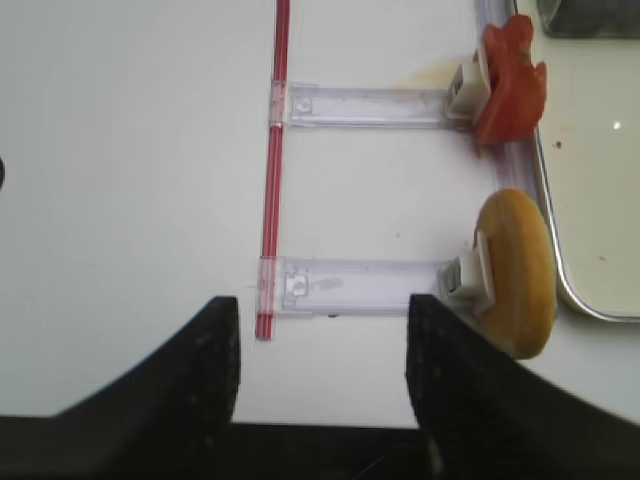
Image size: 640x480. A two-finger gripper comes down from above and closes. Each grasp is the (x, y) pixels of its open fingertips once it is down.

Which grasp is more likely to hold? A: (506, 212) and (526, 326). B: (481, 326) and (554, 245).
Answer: B

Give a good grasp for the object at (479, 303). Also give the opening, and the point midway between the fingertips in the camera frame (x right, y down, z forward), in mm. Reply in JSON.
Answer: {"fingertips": [[459, 221], [571, 301]], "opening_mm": 69, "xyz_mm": [102, 23, 262]}

